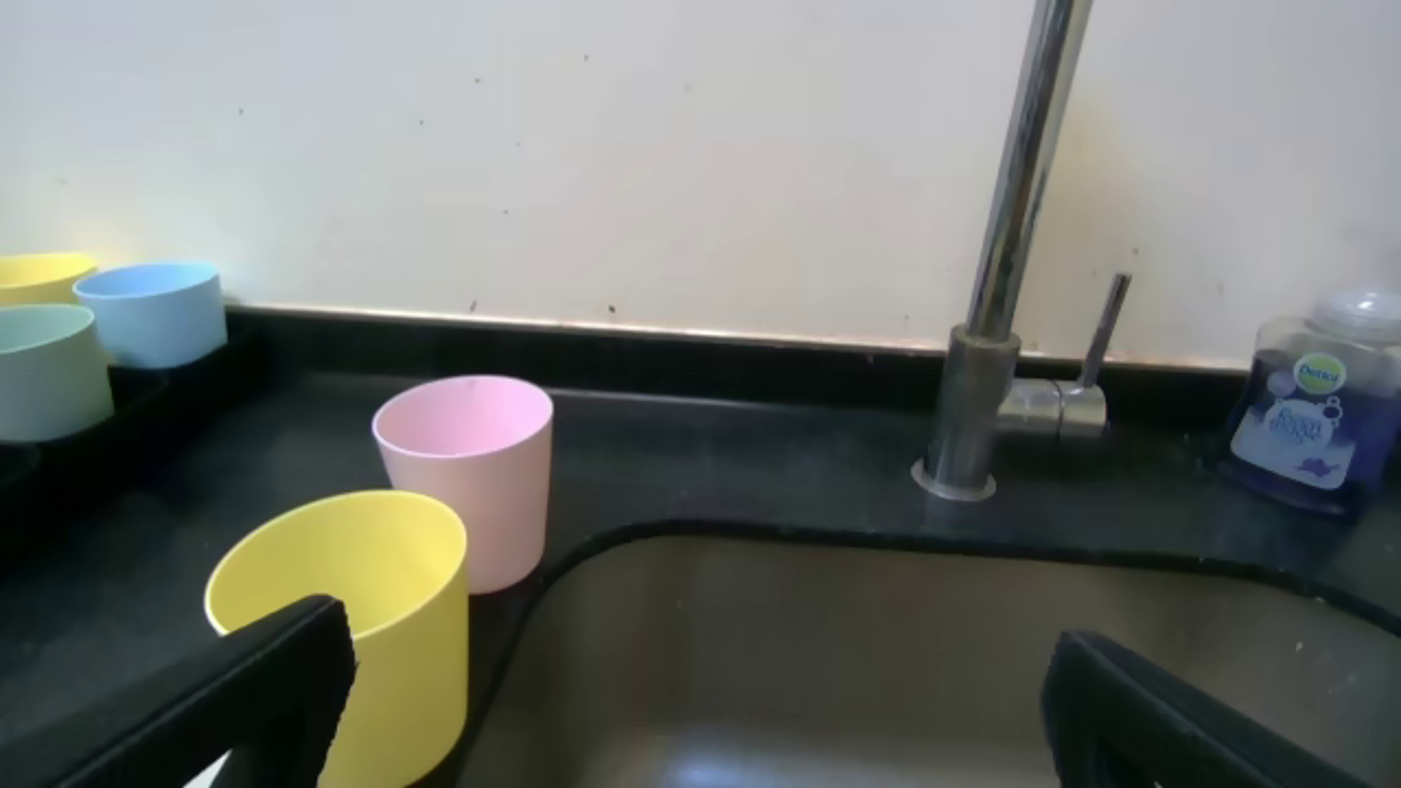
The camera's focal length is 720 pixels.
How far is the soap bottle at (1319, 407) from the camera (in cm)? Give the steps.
True size ≈ 12.7 cm
Endpoints: (1289, 502), (1358, 291)
Apparent size = √((1358 - 1289)² + (502 - 291)²) = 222 px
Depth = focal length · true size / apparent size = 720 · 12.7 / 222 = 41.2 cm
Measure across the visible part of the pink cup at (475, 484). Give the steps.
True size ≈ 6.4 cm
Endpoints: (395, 484), (548, 484)
Apparent size = 548 - 395 = 153 px
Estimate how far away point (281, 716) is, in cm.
8.1
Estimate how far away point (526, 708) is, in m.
0.295
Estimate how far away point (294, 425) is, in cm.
46.7
